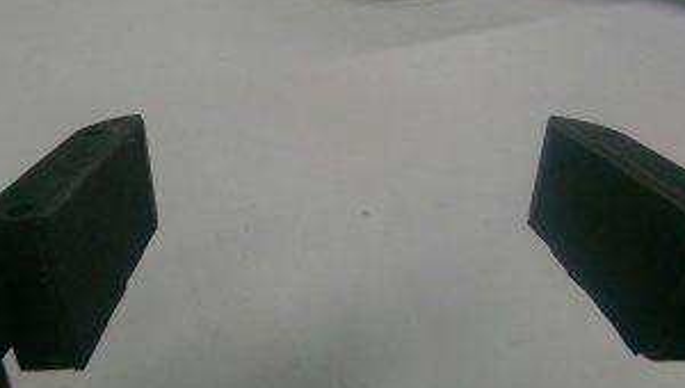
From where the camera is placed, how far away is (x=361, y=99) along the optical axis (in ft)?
0.733

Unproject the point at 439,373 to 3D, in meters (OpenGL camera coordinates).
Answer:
(0.027, -0.049, -0.139)

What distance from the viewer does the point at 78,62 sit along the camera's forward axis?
0.220m

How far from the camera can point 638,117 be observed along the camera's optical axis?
0.237 meters

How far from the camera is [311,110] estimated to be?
0.213 meters

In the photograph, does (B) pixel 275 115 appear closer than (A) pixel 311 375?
No

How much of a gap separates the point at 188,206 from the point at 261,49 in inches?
4.27

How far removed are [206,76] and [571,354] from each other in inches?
7.08

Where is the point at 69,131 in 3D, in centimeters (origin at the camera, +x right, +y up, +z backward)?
(-10.7, 2.5, -18.8)

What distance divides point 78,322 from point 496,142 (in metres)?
0.179

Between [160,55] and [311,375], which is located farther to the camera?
[160,55]

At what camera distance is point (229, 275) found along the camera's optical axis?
152 millimetres

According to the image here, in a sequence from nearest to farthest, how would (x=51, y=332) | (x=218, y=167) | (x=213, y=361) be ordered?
(x=51, y=332), (x=213, y=361), (x=218, y=167)

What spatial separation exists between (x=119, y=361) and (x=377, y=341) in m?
0.070

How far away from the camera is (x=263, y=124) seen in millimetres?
204

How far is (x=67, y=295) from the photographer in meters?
0.069

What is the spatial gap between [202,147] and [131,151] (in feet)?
0.337

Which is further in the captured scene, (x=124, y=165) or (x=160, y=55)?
(x=160, y=55)

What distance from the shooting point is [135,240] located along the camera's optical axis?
92 millimetres

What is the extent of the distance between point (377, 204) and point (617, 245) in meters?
0.103

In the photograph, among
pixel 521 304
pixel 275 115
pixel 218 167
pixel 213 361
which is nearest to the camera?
pixel 213 361

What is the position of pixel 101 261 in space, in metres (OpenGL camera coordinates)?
(-0.039, -0.011, -0.079)

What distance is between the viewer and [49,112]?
0.634ft
